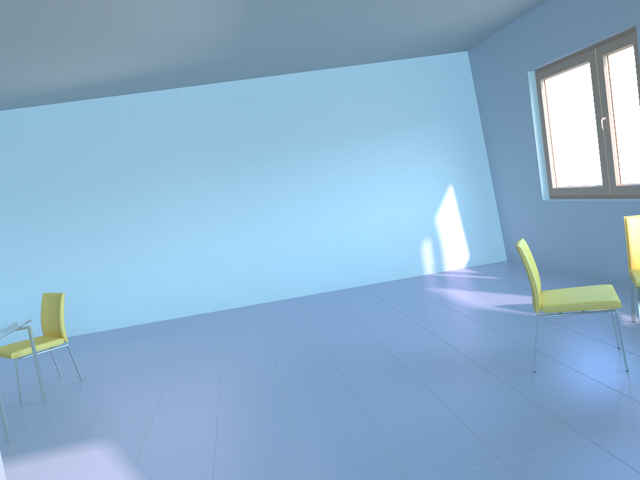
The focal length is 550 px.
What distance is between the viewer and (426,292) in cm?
546

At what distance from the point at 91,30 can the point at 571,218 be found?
4279 millimetres

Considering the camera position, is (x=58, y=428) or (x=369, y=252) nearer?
(x=58, y=428)

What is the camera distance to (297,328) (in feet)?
15.9

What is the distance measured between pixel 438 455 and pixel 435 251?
4.22 metres

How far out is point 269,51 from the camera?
16.9ft

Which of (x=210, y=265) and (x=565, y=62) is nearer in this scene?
(x=565, y=62)

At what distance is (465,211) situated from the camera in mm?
6454

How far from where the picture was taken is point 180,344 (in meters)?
4.96

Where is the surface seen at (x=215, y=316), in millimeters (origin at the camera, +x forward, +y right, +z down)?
(5914, -1117, 817)

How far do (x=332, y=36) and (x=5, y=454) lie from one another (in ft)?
13.2

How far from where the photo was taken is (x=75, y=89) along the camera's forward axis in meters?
5.42

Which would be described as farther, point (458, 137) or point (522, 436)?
point (458, 137)

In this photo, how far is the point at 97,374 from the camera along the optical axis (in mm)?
4401

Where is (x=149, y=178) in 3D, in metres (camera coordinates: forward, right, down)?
(6.01, -1.85, -0.67)

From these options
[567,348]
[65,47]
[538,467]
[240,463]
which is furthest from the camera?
[65,47]

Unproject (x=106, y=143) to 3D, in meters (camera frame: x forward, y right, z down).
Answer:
(5.97, -2.30, -1.04)

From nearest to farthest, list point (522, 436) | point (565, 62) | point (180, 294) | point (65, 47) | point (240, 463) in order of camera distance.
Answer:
point (522, 436) → point (240, 463) → point (65, 47) → point (565, 62) → point (180, 294)

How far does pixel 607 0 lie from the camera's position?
13.7 feet

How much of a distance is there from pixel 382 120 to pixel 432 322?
286cm

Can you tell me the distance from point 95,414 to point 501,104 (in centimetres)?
493

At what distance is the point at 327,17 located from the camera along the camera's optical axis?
439cm

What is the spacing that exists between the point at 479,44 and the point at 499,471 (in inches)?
207
